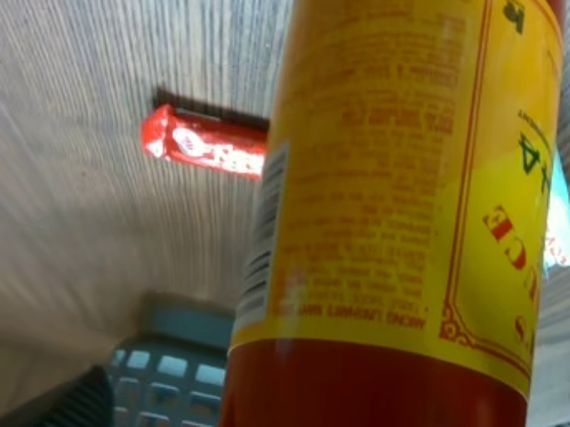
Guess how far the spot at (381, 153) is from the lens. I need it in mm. About 88 millimetres
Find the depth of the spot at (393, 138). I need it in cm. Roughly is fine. About 9 centimetres
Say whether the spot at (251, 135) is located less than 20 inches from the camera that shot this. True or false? True
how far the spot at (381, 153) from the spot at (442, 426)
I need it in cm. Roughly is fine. About 4 centimetres
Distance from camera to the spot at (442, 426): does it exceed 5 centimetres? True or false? True
